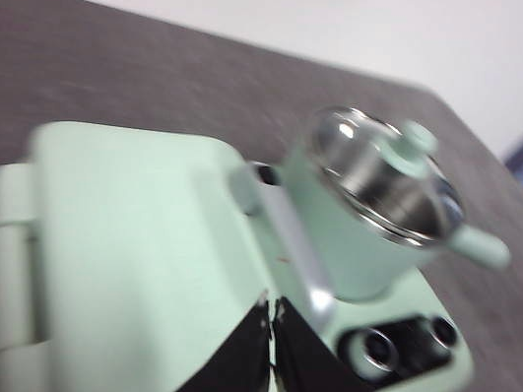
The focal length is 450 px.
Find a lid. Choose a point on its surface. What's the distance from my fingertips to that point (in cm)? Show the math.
Where the fingertips would meet: at (275, 312), depth ≈ 12.3 cm
Lid: at (377, 164), depth ≈ 36.8 cm
Forward = object depth − fingertip depth = 36.8 − 12.3 = 24.5 cm
Right of the fingertips ≈ 8.6 cm
Down from the fingertips ≈ -6.3 cm
Straight-line distance = √(forward² + right² + down²) = √(24.5² + 8.6² + (-6.3)²) = 26.7 cm
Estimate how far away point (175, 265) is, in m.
0.284
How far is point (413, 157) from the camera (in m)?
0.352
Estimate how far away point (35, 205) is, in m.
0.280
